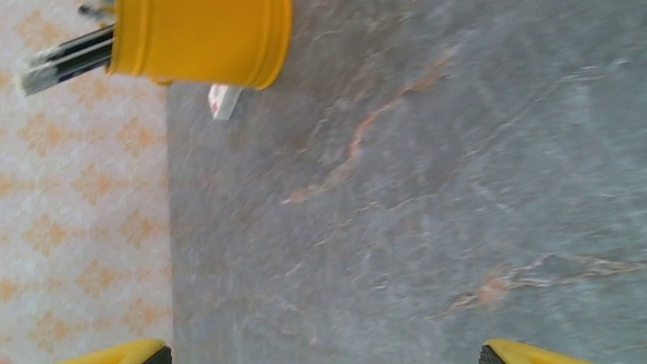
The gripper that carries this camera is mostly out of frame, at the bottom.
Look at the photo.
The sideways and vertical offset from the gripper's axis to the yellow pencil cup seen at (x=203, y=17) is 8 centimeters left and 5 centimeters up.
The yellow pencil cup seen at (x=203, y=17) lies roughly 25 centimeters from the fingertips.
